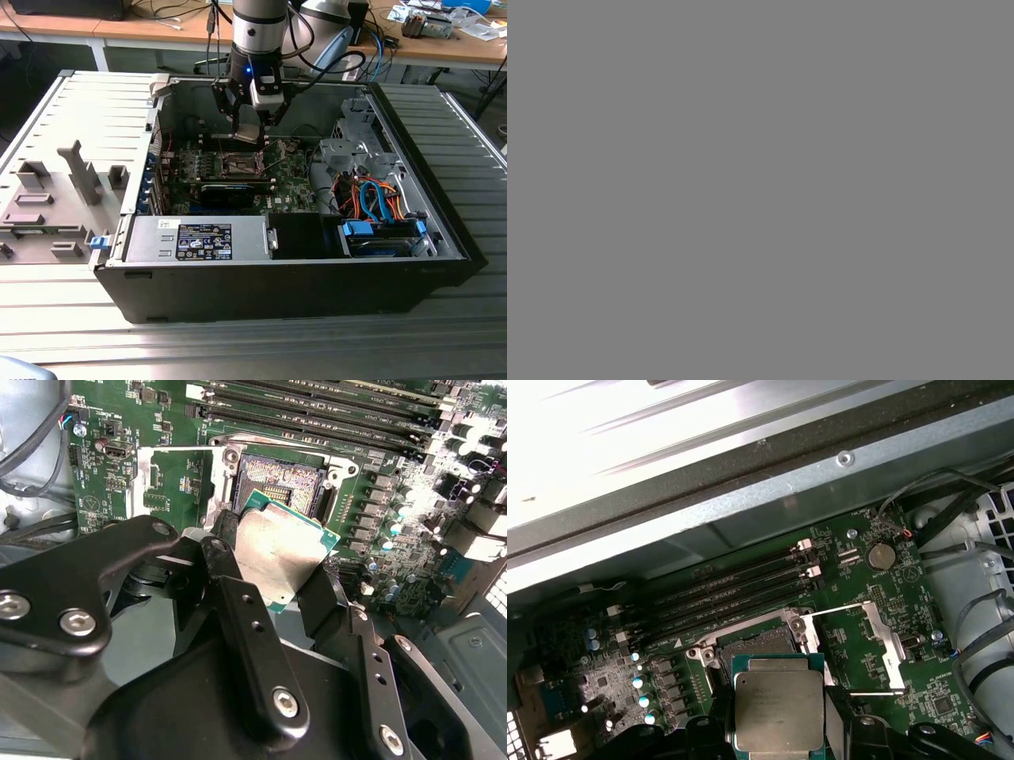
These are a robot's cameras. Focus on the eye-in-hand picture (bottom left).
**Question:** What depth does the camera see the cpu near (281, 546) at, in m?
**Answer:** 0.136 metres

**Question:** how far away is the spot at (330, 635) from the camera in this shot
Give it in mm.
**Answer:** 118 millimetres

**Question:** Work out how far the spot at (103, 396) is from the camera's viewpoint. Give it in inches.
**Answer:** 7.5 inches

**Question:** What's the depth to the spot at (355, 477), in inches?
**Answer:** 8.6 inches

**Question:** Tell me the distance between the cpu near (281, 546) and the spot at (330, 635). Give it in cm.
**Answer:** 4.3 centimetres

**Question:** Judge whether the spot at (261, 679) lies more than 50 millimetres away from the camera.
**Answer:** Yes

